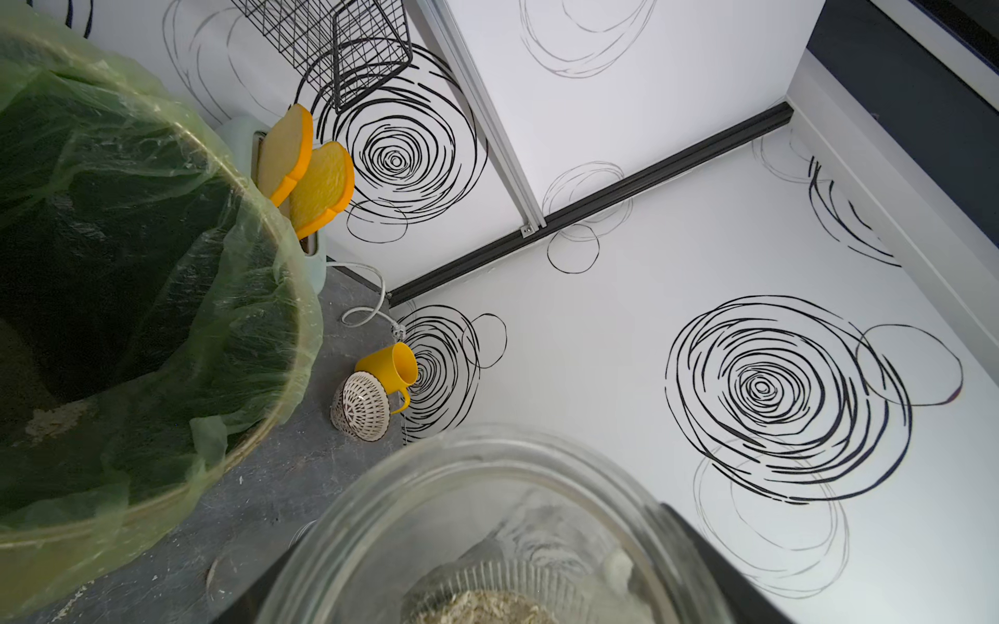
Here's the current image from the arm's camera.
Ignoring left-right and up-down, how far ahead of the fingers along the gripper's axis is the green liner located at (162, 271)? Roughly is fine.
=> 186 mm.
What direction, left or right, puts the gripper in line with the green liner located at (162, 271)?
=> Left.
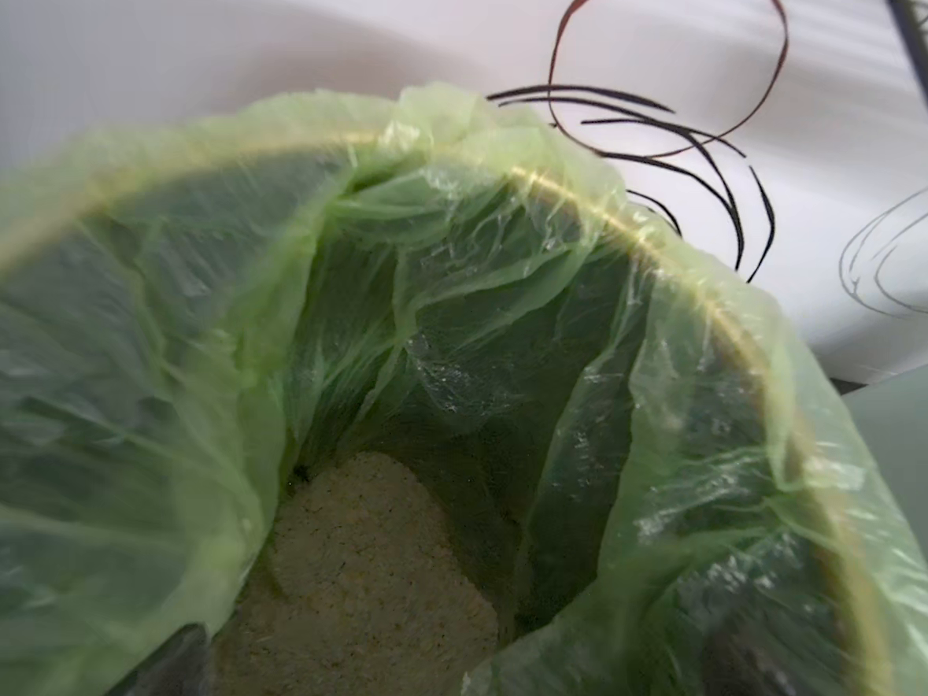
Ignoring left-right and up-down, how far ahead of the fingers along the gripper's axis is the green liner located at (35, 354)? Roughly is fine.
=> 34 mm.
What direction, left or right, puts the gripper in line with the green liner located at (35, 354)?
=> Left.
